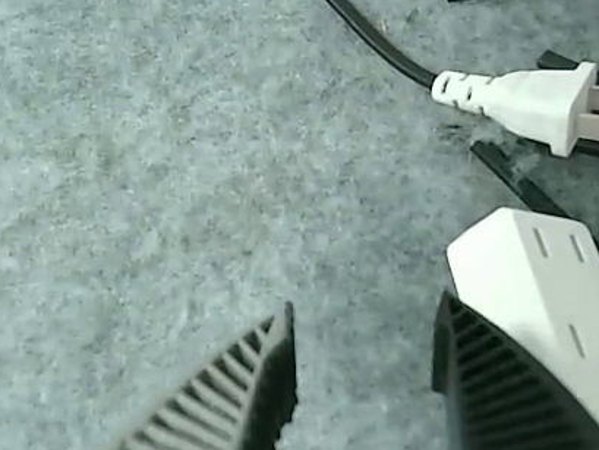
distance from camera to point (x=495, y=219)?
~13.8 cm

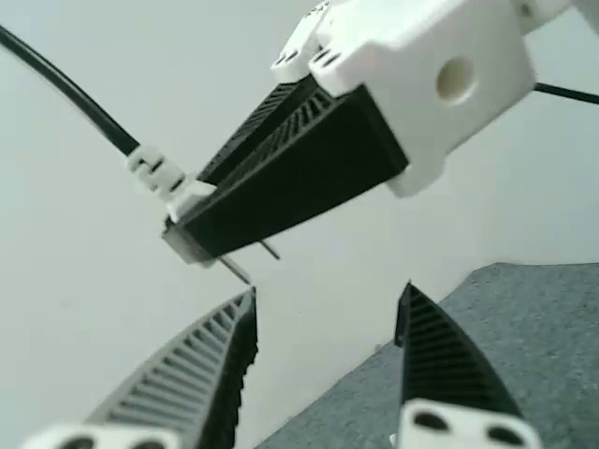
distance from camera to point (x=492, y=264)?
~80.5 cm

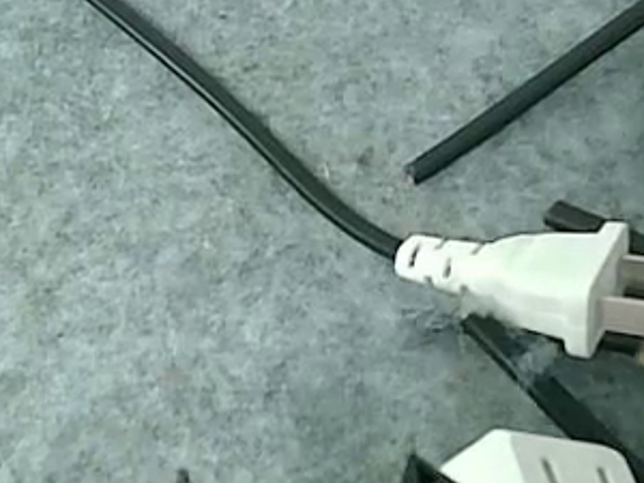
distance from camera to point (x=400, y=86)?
~20.4 cm

